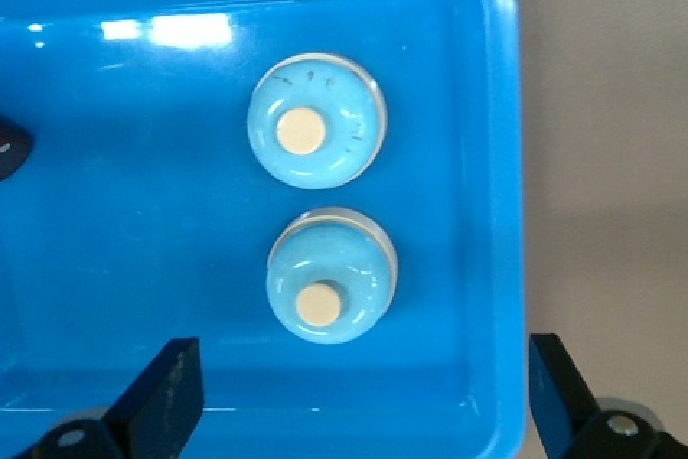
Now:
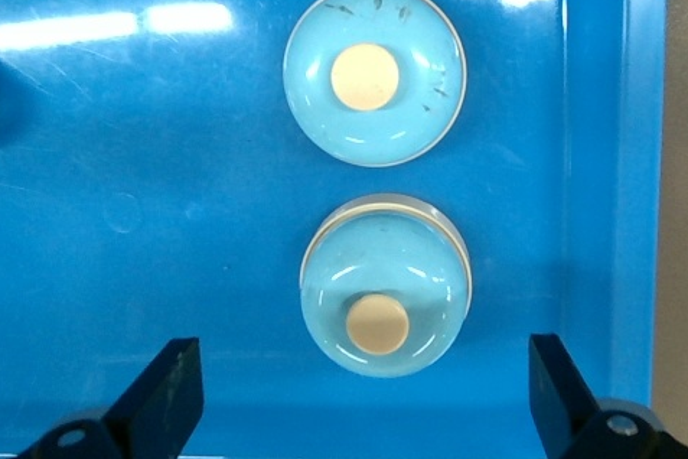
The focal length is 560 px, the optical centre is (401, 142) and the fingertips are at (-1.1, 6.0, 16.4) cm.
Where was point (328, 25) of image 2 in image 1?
[275, 92]
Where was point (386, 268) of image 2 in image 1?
[324, 264]
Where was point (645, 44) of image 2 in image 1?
[503, 96]
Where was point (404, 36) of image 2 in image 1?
[329, 100]
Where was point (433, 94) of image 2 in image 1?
[352, 140]
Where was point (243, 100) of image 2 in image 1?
[221, 140]
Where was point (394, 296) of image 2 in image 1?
[330, 284]
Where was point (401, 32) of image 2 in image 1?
[327, 96]
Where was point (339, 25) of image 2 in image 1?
[283, 92]
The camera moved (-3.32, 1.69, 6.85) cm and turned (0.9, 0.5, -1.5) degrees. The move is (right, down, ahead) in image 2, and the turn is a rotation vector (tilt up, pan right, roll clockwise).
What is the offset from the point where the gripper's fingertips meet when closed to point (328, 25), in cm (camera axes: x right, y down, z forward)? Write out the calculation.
Match in image 1: (275, 92)
Lens distortion: small
Without the rotation = (275, 92) rotated by (-0.9, -0.5, 1.5) degrees = (271, 97)
Parallax in y = 97 - 25 = 72 px
Pixels from centre = 97 - 142 = -45 px
Depth = (focal length * move down - pixels from centre * move ahead) / parallax = (560 * 1.69 - (-45) * 6.85) / 72 = (946.4 - (-308.25)) / 72 = 1254.65 / 72 = 17.4 cm
Right of the camera = (x - centre x) * depth / focal length = (328 - 401) * 17.4 / 560 = -2.3 cm
Down from the camera = (y - centre y) * depth / focal length = (25 - 142) * 17.4 / 560 = -3.6 cm
Offset = (right, down, depth) - fingertips = (-2.3, -3.6, 17.4) - (-1.1, 6.0, 16.4) = (-1.2, -9.6, 1.0) cm
Would closing now pinch that exact spot? no
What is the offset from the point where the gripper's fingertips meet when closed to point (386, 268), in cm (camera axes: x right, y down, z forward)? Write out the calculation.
Match in image 1: (324, 264)
Lens distortion: small
Without the rotation = (324, 264) rotated by (-0.9, -0.5, 1.5) degrees = (315, 271)
Parallax in x = 315 - 386 = -71 px
Pixels from centre = 315 - 401 = -86 px
Depth = (focal length * move right - pixels from centre * move ahead) / parallax = (560 * (-3.32) - (-86) * 6.85) / (-71) = (-1859.2 - (-589.1)) / (-71) = -1270.1 / (-71) = 17.9 cm
Right of the camera = (x - centre x) * depth / focal length = (386 - 401) * 17.9 / 560 = -0.5 cm
Down from the camera = (y - centre y) * depth / focal length = (268 - 142) * 17.9 / 560 = 4.0 cm
Offset = (right, down, depth) - fingertips = (-0.5, 4.0, 17.9) - (-1.1, 6.0, 16.4) = (0.6, -2.0, 1.5) cm
Would closing now pinch that exact spot? no
